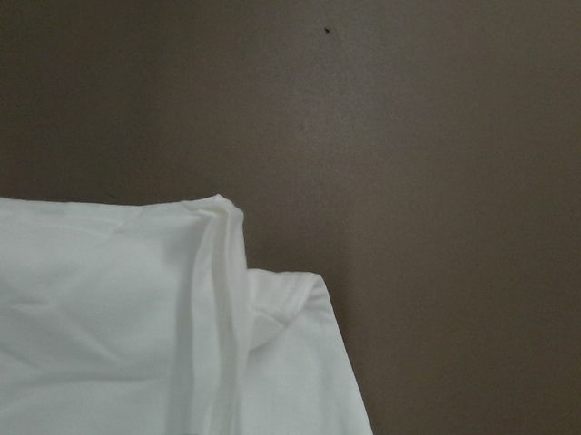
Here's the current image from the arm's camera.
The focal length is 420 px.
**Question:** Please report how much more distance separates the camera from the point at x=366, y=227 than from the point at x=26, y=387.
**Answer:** 5.3cm

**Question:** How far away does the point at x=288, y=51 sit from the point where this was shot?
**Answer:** 24.9cm

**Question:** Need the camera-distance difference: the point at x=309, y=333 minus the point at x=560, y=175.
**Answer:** -6.1cm

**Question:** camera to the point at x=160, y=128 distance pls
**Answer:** 22.4cm

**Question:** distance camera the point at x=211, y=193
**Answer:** 22.1cm

